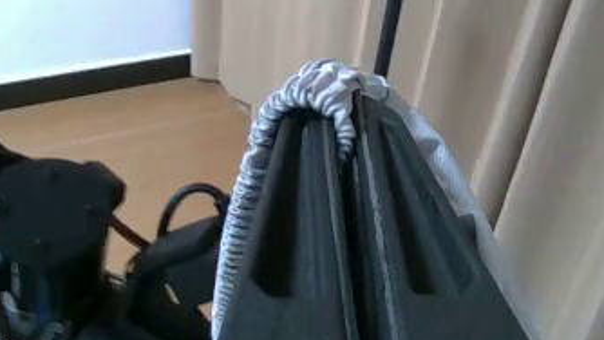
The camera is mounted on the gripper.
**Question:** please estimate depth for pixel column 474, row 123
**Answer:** Roughly 95.1 centimetres.

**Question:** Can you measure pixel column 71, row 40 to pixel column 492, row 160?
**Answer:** Approximately 157.7 centimetres.

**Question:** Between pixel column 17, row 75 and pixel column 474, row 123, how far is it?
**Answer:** Best guess: 163.3 centimetres.

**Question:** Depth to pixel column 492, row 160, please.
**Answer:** 95.0 centimetres, roughly.

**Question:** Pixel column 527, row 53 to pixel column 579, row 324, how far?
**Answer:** approx 44.3 centimetres

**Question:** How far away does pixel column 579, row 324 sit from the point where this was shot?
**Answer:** The camera is 94.9 centimetres from pixel column 579, row 324.

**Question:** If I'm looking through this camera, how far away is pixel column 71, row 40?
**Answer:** Around 199.8 centimetres.

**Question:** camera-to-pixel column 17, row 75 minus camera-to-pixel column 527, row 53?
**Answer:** By about 114.5 centimetres.

